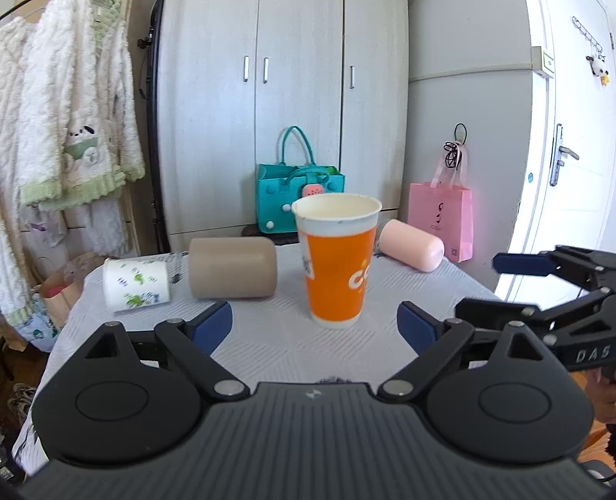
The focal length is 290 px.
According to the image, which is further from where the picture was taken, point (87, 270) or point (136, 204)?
point (136, 204)

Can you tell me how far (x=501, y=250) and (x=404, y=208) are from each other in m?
0.57

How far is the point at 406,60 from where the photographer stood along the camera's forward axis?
108.1 centimetres

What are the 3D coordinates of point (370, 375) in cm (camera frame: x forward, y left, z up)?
(24.3, -5.6, -12.9)

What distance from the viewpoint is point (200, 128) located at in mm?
895

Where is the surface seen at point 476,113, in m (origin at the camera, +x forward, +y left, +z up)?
(0.833, -0.589, 0.444)

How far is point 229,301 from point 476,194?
91.0 centimetres

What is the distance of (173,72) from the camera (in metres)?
0.78

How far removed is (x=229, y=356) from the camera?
25.7 cm

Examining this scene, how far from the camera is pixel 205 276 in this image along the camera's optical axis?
30.7 cm

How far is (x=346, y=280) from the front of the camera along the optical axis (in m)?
0.28

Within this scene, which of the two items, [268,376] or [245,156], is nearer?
[268,376]

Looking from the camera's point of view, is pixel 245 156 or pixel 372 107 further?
pixel 372 107

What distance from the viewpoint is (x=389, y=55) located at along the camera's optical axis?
104.5cm

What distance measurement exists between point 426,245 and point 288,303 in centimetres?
22.5

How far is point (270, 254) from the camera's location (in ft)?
1.11

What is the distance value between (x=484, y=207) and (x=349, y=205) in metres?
0.80
